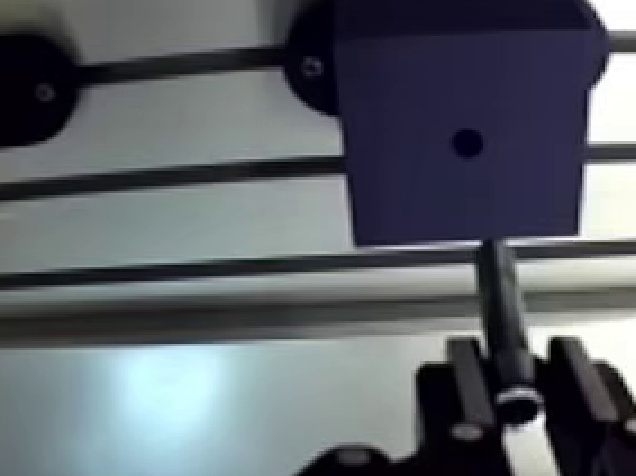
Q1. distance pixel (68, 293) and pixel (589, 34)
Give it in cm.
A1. ~26.7 centimetres.

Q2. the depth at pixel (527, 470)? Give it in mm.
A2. ~445 millimetres.

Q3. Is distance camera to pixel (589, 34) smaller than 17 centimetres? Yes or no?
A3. No.

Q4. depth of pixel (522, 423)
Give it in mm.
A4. ~160 millimetres.

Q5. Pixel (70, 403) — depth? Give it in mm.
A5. ~423 millimetres.

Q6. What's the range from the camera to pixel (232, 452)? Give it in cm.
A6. ~44.1 centimetres.

